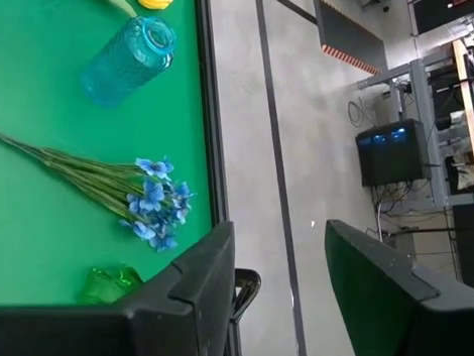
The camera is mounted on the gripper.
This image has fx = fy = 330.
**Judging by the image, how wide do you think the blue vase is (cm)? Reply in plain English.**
I'd put it at 5.2cm.

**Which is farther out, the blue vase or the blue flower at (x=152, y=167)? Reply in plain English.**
The blue flower is deeper.

